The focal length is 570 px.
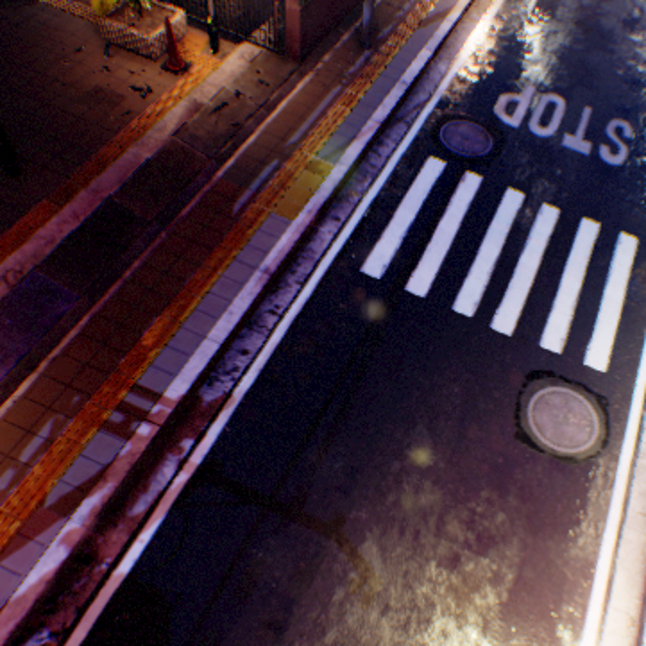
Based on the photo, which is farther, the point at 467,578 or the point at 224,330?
the point at 224,330

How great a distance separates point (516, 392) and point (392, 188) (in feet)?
14.3

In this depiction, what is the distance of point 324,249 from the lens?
30.7ft

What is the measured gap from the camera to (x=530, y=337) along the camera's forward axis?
8.51 metres

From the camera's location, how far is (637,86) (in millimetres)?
12798

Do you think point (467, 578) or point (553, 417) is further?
point (553, 417)

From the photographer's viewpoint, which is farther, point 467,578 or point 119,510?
point 119,510

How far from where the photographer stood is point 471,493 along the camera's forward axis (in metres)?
6.98

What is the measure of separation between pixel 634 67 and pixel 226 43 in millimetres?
9117

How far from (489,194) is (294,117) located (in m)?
3.75

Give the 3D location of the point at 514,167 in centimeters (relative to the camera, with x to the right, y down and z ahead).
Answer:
(365, -289, 1086)

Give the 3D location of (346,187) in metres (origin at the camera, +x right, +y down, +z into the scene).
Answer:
(0.46, -2.27, 10.23)

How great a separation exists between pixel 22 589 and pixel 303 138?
796 cm

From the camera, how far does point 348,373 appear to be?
26.3 feet

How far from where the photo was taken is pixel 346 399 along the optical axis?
775 centimetres

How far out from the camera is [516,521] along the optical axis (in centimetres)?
676

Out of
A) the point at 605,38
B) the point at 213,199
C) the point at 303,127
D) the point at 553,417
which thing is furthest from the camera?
the point at 605,38

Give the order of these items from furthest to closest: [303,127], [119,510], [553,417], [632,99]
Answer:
[632,99]
[303,127]
[553,417]
[119,510]

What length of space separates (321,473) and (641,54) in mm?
12985

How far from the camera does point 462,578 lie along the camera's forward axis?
6.33 m

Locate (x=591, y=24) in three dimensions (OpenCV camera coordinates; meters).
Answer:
(6.62, -7.23, 14.24)

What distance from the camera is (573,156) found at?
36.7 ft

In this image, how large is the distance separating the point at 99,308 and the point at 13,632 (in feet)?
13.2
